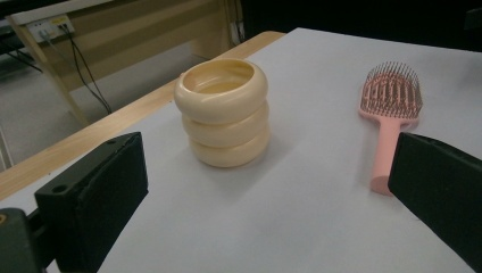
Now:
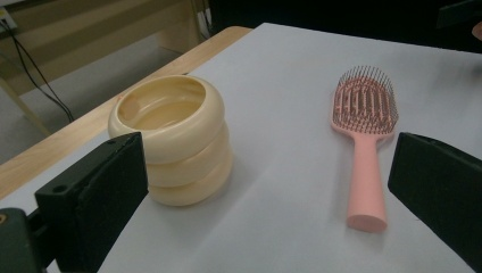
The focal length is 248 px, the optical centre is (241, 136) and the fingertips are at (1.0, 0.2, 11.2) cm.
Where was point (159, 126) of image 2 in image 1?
[216, 92]
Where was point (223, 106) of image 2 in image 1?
[267, 85]
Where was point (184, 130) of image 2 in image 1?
[234, 97]
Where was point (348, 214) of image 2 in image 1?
[372, 177]
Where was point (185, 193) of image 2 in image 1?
[229, 156]
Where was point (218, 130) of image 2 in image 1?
[261, 103]
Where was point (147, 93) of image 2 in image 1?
[202, 73]
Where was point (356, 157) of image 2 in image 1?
[380, 136]
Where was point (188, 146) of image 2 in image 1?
[236, 111]
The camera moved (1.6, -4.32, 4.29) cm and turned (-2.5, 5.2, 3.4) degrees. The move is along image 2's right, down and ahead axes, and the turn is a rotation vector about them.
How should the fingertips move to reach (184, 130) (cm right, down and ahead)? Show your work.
Match in image 1: (234, 97)
Lens distortion: small
With the camera's turn undone = (234, 97) rotated by (2.5, -5.2, -3.4) degrees = (209, 87)
Disparity in y = 87 − 130 = -43 px
Pixels from centre = 87 − 136 = -49 px
Depth = (focal length × move down − pixels from centre × move ahead) ÷ disparity = (248 × (-4.32) − (-49) × 4.29) ÷ (-43) = (-1071.36 − (-210.21)) ÷ (-43) = -861.15 ÷ (-43) = 20.0 cm
Right of the camera = (x − centre x) × depth ÷ focal length = (184 − 241) × 20.0 ÷ 248 = -4.6 cm
Down from the camera = (y − centre y) × depth ÷ focal length = (130 − 136) × 20.0 ÷ 248 = -0.5 cm
From the fingertips = (right, down, depth) − fingertips = (-4.6, -0.5, 20.0) − (1.0, 0.2, 11.2) = (-5.6, -0.7, 8.8) cm
Between the fingers? no
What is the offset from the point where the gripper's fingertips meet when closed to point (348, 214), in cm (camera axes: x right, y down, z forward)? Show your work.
Match in image 1: (372, 177)
Lens distortion: small
With the camera's turn undone = (372, 177) rotated by (2.5, -5.2, -3.4) degrees = (346, 158)
Disparity in y = 158 − 214 = -56 px
Pixels from centre = 158 − 136 = 22 px
Depth = (focal length × move down − pixels from centre × move ahead) ÷ disparity = (248 × (-4.32) − 22 × 4.29) ÷ (-56) = (-1071.36 − 94.38) ÷ (-56) = -1165.74 ÷ (-56) = 20.8 cm
Right of the camera ≈ 9.1 cm
Down from the camera ≈ 6.5 cm
From the fingertips = (right, down, depth) − fingertips = (9.1, 6.5, 20.8) − (1.0, 0.2, 11.2) = (8.1, 6.3, 9.6) cm
Between the fingers? no
